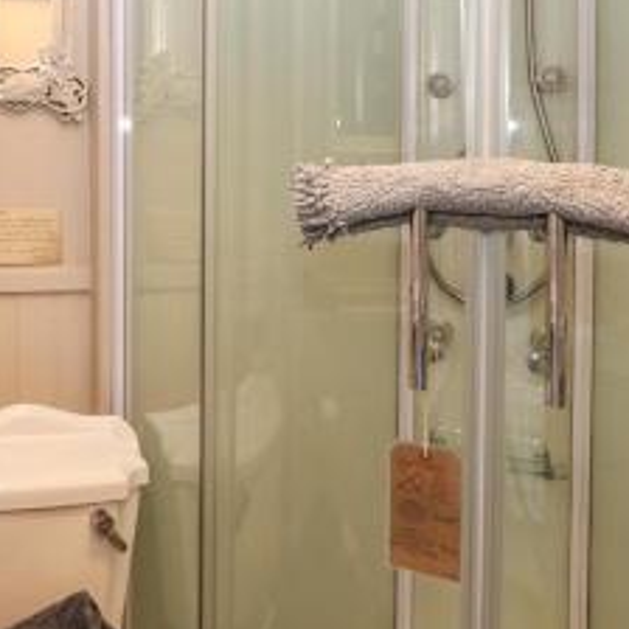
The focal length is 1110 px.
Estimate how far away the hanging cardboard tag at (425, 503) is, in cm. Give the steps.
Opposite edges: (425, 444), (425, 575)
Actual size: about 14.2 cm
Apparent size = 575 - 444 = 131 px
Depth = focal length * actual size / apparent size = 1110 * 14.2 / 131 = 120.3 cm
